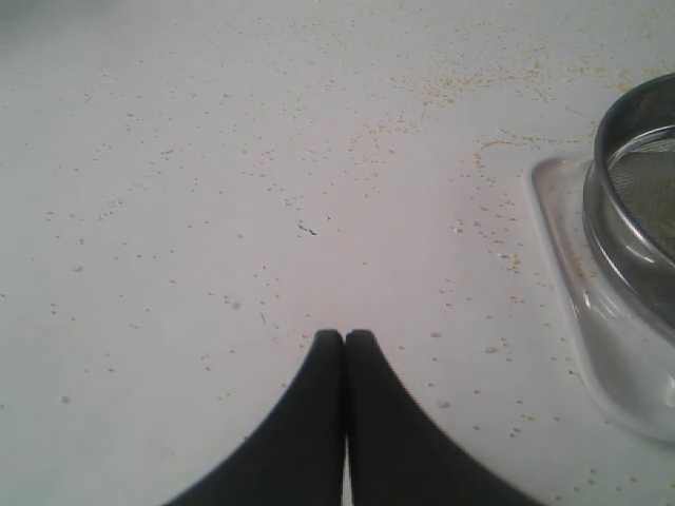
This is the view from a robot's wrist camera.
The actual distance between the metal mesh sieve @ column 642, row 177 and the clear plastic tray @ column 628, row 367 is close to 0.141 m.
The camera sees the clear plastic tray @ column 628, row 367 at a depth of 0.247 m.
